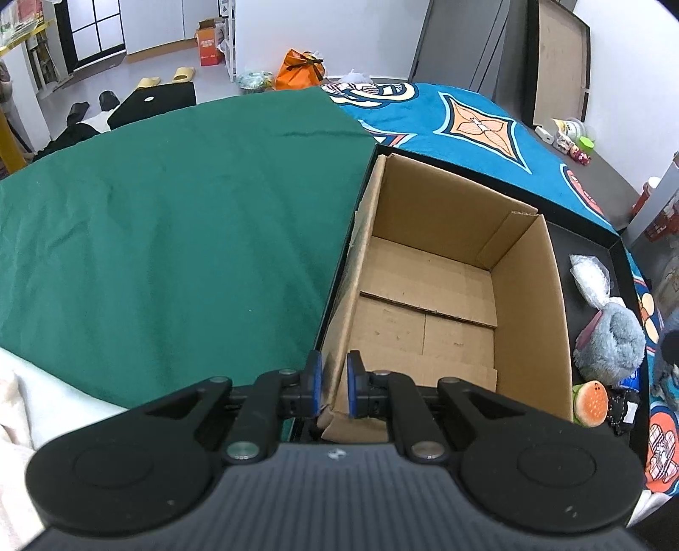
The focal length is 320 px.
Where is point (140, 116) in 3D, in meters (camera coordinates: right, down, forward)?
(-0.612, -0.521, 0.753)

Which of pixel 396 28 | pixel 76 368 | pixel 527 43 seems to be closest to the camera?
pixel 76 368

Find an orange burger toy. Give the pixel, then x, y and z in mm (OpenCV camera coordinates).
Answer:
(590, 403), at (230, 109, 200)

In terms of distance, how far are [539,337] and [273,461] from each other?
0.657 ft

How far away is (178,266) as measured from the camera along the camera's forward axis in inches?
10.57

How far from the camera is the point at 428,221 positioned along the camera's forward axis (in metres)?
0.256

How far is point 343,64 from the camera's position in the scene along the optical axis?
1231 mm

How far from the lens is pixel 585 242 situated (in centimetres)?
33.9

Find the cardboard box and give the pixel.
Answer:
(429, 297)

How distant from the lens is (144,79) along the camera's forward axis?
3.892 feet

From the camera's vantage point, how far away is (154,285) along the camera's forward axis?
255 millimetres

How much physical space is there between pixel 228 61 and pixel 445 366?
5.647ft

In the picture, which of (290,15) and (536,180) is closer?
(536,180)

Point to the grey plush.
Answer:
(611,343)

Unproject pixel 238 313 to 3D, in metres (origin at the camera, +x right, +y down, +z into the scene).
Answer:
(-0.079, 0.025, 0.251)

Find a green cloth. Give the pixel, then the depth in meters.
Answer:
(170, 221), 0.297 meters

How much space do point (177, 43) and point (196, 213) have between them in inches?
89.96

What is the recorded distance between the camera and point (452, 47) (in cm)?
104.7

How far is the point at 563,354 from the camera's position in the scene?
0.508 feet

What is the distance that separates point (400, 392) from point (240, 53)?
151.6cm
